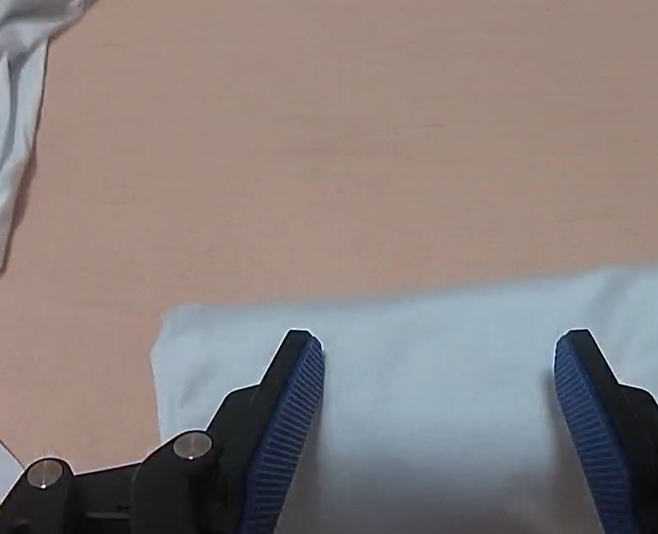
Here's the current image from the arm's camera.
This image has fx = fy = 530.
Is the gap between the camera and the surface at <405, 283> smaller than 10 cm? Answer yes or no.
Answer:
no
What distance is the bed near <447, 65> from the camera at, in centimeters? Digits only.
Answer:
22.4
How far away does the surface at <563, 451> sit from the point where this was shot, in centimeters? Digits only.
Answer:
12.5
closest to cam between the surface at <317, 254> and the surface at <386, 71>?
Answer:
surface at <317, 254>
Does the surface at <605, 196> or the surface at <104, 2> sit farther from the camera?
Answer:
surface at <104, 2>
